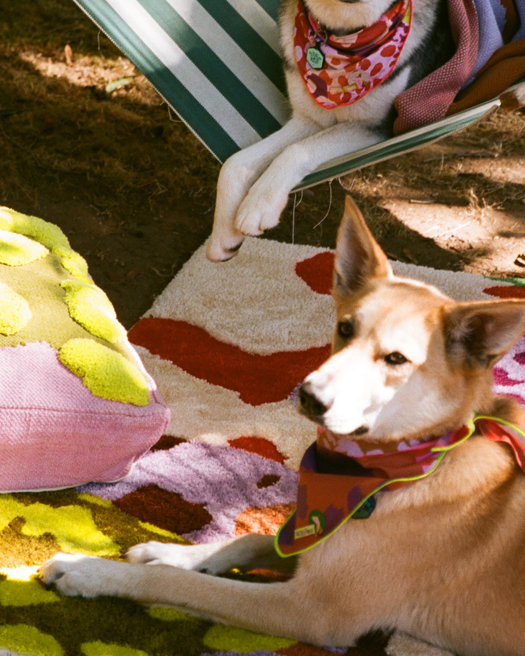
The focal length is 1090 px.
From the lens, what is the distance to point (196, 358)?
11.1 ft

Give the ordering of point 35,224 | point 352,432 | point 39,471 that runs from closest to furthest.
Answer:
point 352,432, point 39,471, point 35,224

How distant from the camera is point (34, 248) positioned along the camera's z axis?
3.10 m

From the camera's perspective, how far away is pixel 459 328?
223 centimetres

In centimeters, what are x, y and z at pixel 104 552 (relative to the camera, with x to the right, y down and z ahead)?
(-37, 53, 263)

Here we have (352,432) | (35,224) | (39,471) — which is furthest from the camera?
(35,224)

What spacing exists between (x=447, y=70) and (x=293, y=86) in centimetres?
51

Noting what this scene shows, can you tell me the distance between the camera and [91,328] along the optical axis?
115 inches

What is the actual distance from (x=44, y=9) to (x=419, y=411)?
3.69m

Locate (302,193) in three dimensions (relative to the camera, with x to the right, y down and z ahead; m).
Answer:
(0.16, -0.54, 4.30)

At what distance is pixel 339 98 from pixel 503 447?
1.48 metres

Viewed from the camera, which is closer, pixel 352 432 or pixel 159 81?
pixel 352 432

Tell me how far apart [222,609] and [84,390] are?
0.66 meters

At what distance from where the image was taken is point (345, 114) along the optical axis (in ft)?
11.7

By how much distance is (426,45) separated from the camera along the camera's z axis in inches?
141

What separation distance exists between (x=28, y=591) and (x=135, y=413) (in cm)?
51

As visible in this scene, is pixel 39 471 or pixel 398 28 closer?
pixel 39 471

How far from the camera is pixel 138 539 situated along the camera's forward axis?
8.87 feet

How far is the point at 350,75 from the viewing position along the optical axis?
3.44 m

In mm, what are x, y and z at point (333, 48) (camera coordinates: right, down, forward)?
(227, -894, 3418)

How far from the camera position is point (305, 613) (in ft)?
7.89

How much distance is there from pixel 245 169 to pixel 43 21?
87.9 inches

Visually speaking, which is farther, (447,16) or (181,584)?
(447,16)
